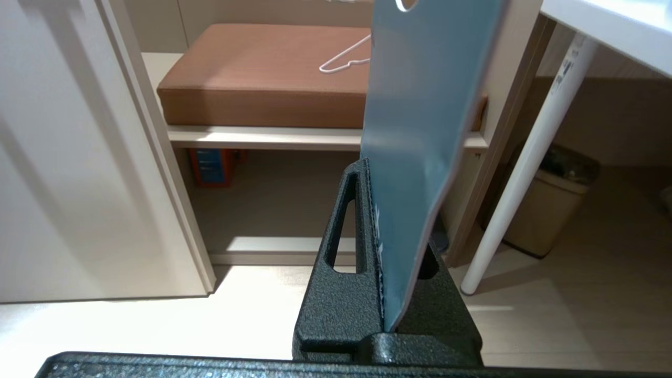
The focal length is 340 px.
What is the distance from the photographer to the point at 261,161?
120.2 cm

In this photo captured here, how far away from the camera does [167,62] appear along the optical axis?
3.297ft

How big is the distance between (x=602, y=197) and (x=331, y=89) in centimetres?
114.4

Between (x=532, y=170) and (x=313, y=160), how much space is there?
73.6 centimetres

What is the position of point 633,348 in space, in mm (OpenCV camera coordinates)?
(734, 395, 838)

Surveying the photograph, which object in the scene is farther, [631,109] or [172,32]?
[631,109]

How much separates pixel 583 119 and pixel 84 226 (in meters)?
1.581

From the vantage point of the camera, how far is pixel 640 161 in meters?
1.411

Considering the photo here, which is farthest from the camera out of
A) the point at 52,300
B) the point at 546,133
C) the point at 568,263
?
the point at 568,263

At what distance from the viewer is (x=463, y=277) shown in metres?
0.946

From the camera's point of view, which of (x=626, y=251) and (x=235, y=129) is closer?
(x=235, y=129)

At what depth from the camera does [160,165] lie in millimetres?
623

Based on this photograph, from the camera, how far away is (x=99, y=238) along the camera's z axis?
0.723 m

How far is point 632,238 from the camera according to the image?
3.616 ft

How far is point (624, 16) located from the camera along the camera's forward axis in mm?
385

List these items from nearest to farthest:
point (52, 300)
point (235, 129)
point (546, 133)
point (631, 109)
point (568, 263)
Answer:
point (546, 133), point (235, 129), point (52, 300), point (568, 263), point (631, 109)

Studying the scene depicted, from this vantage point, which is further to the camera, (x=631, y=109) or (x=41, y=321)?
(x=631, y=109)

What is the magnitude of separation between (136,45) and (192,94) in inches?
6.66

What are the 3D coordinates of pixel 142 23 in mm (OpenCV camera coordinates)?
(-581, -493, 1003)

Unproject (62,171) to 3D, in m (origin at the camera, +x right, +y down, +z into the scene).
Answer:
(-0.500, -0.032, 0.611)

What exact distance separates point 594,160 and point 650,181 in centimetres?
69.6

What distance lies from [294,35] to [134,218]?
0.608 meters

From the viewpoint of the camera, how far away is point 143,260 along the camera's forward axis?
0.778m
